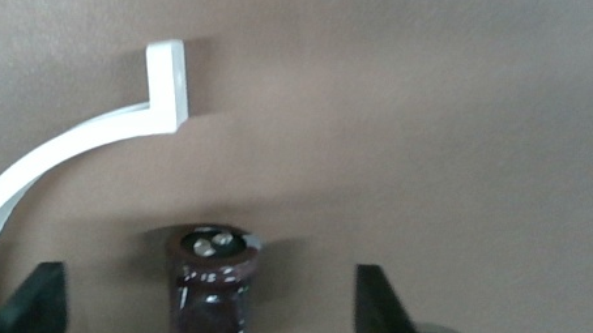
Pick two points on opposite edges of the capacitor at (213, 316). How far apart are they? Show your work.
Actual size ≈ 2.3 cm
Edge pixels: (170, 316), (246, 317)
Size in pixels = √((246 − 170)² + (317 − 316)²) = 76 px
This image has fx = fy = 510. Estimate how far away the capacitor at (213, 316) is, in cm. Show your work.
Depth = focal length × actual size / size in pixels = 510 × 2.3 / 76 = 15.4 cm
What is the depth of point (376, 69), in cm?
16.6
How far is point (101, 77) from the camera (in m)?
0.165
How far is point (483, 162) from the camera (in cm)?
17.3
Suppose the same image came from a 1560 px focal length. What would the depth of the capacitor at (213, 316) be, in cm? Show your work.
Depth = focal length × actual size / size in pixels = 1560 × 2.3 / 76 = 47.2 cm
